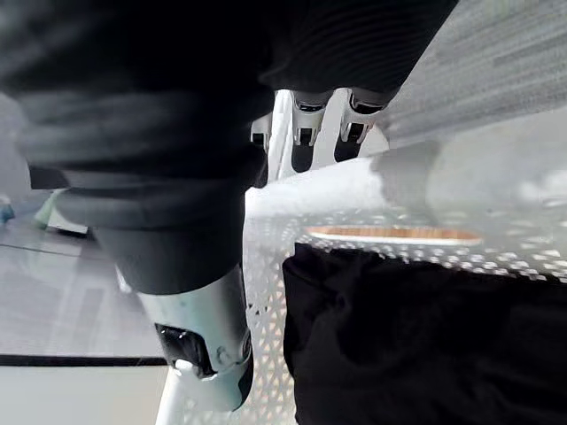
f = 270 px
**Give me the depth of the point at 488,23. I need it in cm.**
59.6 cm

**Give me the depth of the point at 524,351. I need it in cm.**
12.3 cm

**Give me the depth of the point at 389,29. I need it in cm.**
5.8 cm

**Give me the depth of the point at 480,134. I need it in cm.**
9.6 cm

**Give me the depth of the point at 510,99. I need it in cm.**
53.4 cm

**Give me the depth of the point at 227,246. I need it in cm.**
6.3 cm

